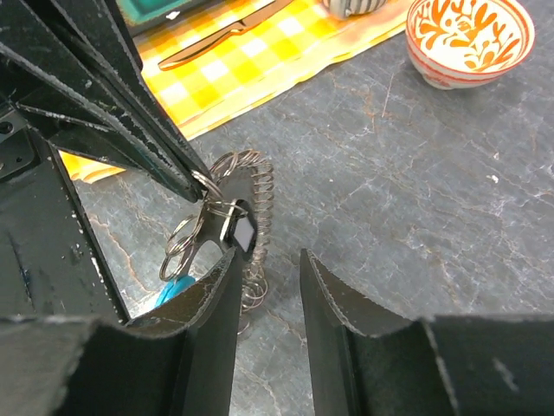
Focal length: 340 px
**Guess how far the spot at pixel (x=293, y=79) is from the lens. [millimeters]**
367 mm.

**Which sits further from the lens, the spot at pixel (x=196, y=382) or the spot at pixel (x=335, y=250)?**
The spot at pixel (x=335, y=250).

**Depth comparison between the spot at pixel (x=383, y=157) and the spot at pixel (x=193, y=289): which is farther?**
The spot at pixel (x=383, y=157).

